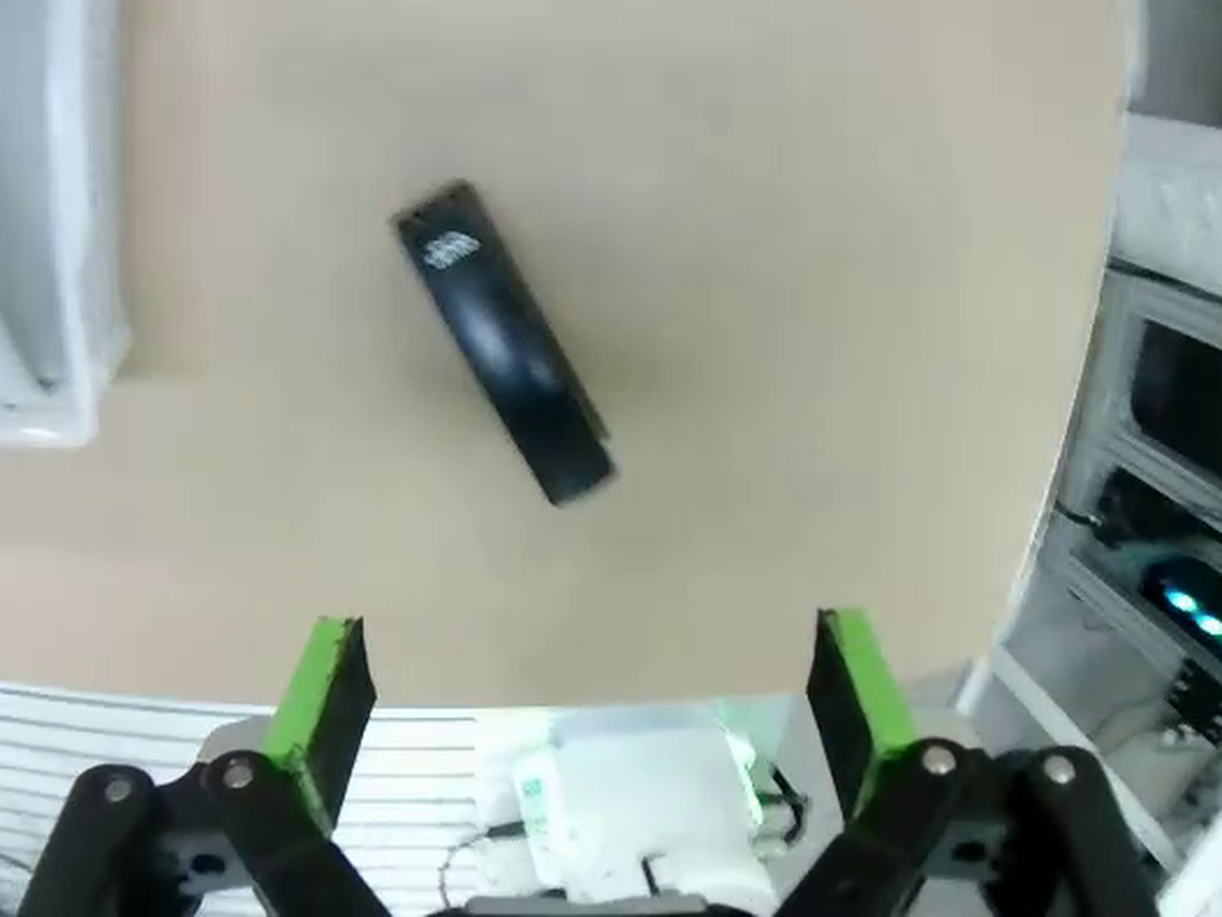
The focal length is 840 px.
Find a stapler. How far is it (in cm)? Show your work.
Position in the image: (503, 343)
Edges: (427, 198), (589, 490)
Span in pixels = √((589 - 427)² + (490 - 198)²) = 334 px
Actual span ≈ 11.4 cm
Distance = focal length × actual span / span in pixels = 840 × 11.4 / 334 = 28.7 cm
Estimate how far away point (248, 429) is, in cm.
32.6
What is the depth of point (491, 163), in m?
0.294
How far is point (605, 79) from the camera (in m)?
0.285
